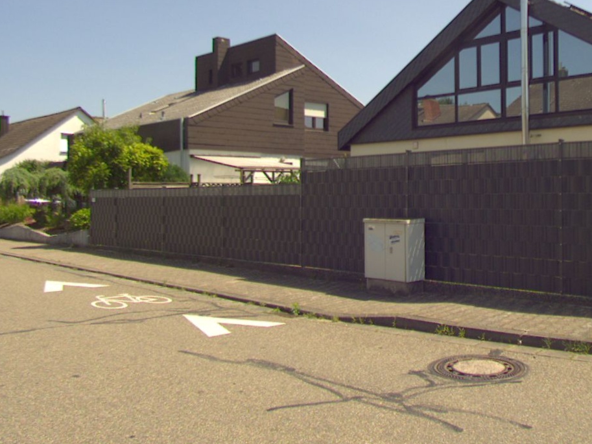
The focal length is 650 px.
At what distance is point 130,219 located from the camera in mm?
16822

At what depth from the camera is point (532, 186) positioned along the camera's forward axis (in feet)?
25.1

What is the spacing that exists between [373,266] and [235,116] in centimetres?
1706

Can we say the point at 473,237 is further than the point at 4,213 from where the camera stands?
No

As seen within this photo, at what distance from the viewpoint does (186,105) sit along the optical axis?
27011 mm

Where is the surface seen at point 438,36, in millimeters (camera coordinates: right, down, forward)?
(3868, -4912, 17015)

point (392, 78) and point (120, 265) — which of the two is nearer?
point (120, 265)

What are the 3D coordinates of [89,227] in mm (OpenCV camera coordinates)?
(-5453, 96, 18750)

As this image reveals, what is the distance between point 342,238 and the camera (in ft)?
34.6

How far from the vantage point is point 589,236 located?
7089mm

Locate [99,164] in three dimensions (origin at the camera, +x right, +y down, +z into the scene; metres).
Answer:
(-5.27, -1.57, 18.86)

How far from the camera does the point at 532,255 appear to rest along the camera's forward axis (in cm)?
774

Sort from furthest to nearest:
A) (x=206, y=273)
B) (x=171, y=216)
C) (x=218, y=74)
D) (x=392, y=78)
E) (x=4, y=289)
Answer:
(x=218, y=74) > (x=392, y=78) > (x=171, y=216) > (x=206, y=273) > (x=4, y=289)

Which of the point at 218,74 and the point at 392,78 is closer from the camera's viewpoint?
the point at 392,78

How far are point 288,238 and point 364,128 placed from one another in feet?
29.4

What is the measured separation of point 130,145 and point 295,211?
372 inches

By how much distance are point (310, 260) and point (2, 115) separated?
46531 mm

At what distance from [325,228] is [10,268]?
6362 millimetres

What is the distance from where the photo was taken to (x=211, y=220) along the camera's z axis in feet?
44.9

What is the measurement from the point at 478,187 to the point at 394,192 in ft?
5.11

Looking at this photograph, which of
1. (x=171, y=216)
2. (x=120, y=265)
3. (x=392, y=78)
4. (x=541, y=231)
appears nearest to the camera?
(x=541, y=231)

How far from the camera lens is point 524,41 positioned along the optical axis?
578 inches

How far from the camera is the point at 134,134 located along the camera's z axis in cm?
2289
